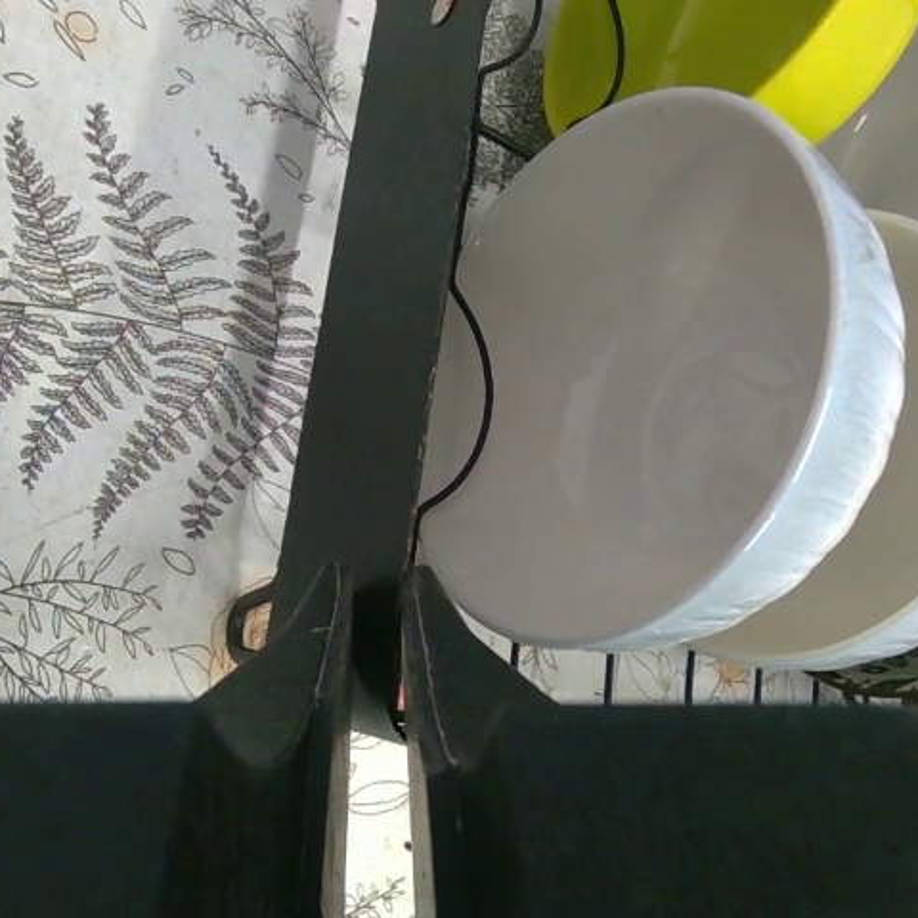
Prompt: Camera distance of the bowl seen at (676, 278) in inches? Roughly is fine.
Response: 6

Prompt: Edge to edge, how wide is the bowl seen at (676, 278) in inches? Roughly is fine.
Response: 3

